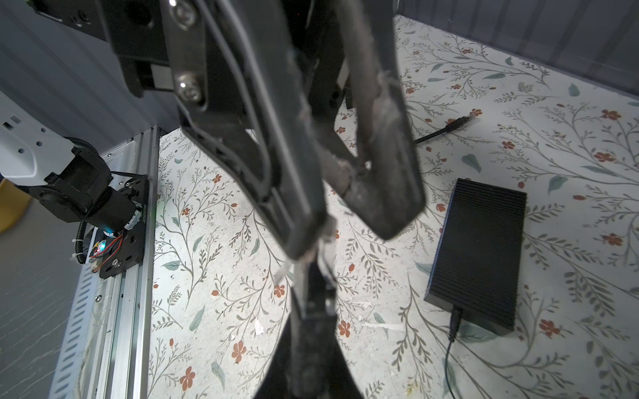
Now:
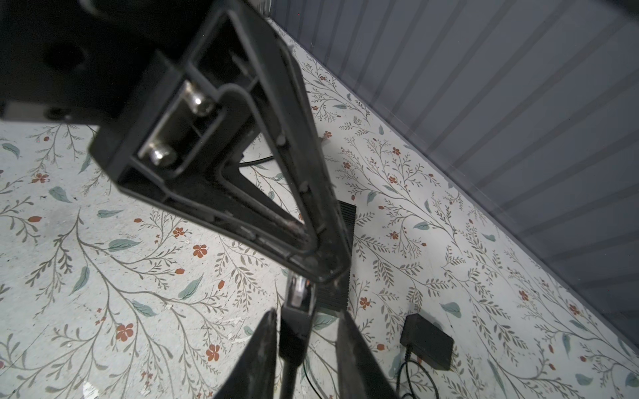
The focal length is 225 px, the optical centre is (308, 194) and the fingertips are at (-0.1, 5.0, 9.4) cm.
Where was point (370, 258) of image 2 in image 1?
[558, 267]
